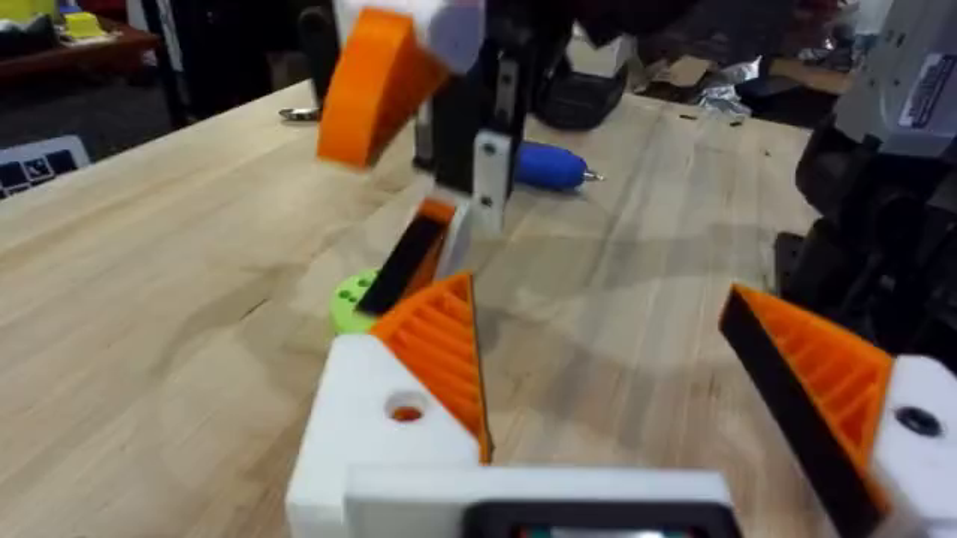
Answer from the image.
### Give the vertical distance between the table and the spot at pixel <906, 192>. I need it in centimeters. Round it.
14

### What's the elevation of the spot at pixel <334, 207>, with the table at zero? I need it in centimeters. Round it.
0

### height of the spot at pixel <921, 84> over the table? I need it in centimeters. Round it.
20

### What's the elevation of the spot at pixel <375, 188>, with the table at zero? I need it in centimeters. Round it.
0

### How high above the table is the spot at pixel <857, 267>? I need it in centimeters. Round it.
7

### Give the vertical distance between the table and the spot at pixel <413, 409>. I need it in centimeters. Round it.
20

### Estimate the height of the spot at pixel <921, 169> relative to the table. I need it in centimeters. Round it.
15

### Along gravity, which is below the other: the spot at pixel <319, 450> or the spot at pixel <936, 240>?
spot at pixel <936, 240>

